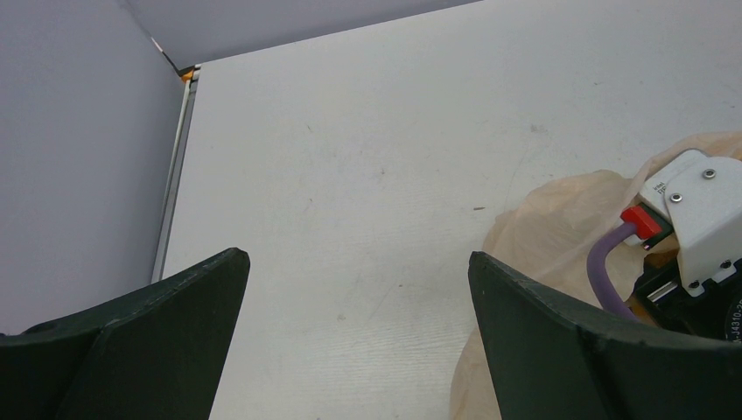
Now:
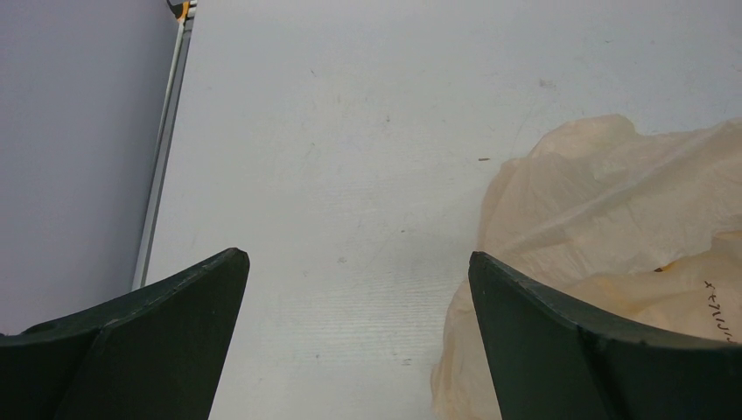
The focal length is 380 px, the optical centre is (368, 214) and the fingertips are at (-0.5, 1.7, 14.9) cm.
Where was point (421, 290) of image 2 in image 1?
[420, 346]
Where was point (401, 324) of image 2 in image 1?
[401, 383]
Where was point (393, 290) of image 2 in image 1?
[393, 348]
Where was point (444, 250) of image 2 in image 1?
[442, 304]
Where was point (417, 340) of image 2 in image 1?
[418, 401]
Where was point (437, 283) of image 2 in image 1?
[437, 338]
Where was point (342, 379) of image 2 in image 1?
out of view
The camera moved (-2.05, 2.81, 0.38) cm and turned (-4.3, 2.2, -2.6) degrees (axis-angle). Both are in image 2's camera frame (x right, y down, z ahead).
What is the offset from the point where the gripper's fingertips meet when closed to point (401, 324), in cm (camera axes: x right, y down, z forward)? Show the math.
Same point in image 1: (401, 383)
Lens distortion: small
Without the rotation = (401, 383) rotated by (4.3, -2.2, 2.6) degrees = (379, 351)
Parallax in y = 351 − 324 = 27 px
Pixels from centre = 351 − 214 = 137 px
Depth = (focal length × move down − pixels from centre × move ahead) ÷ parallax = (380 × 2.81 − 137 × 0.38) ÷ 27 = (1067.8 − 52.06) ÷ 27 = 1015.74 ÷ 27 = 37.6 cm
Right of the camera = (x − centre x) × depth ÷ focal length = (401 − 368) × 37.6 ÷ 380 = 3.3 cm
Down from the camera = (y − centre y) × depth ÷ focal length = (324 − 214) × 37.6 ÷ 380 = 10.9 cm
Offset = (right, down, depth) − fingertips = (3.3, 10.9, 37.6) − (-0.5, 1.7, 14.9) = (3.8, 9.2, 22.7) cm
Is that point where the fingertips would close? no
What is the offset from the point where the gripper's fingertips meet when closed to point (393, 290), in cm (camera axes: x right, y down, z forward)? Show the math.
Same point in image 1: (393, 348)
Lens distortion: small
Without the rotation = (393, 348) rotated by (4.3, -2.2, 2.6) degrees = (373, 317)
Parallax in y = 317 − 290 = 27 px
Pixels from centre = 317 − 214 = 103 px
Depth = (focal length × move down − pixels from centre × move ahead) ÷ parallax = (380 × 2.81 − 103 × 0.38) ÷ 27 = (1067.8 − 39.14) ÷ 27 = 1028.66 ÷ 27 = 38.1 cm
Right of the camera = (x − centre x) × depth ÷ focal length = (393 − 368) × 38.1 ÷ 380 = 2.5 cm
Down from the camera = (y − centre y) × depth ÷ focal length = (290 − 214) × 38.1 ÷ 380 = 7.6 cm
Offset = (right, down, depth) − fingertips = (2.5, 7.6, 38.1) − (-0.5, 1.7, 14.9) = (3.0, 5.9, 23.2) cm
Is that point where the fingertips would close? no
